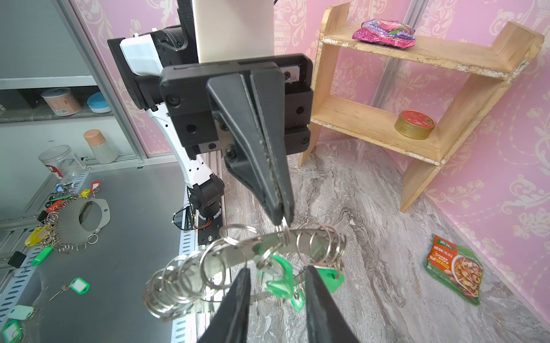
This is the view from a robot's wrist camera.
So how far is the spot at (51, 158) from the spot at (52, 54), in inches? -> 11.8 in
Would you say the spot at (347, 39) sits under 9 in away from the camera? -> no
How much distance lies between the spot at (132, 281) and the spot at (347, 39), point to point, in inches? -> 30.1 in
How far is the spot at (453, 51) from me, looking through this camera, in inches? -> 17.6 in
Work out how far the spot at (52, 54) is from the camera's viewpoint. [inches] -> 22.0 in
